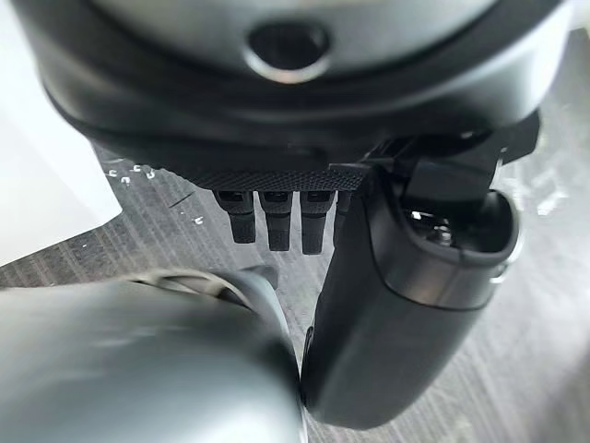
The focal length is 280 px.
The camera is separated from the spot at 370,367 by 8 centimetres.
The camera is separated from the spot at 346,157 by 7 centimetres.
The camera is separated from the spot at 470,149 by 6 centimetres.
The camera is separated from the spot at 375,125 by 6 centimetres.
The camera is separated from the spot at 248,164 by 7 centimetres.
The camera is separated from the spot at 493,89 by 5 centimetres.
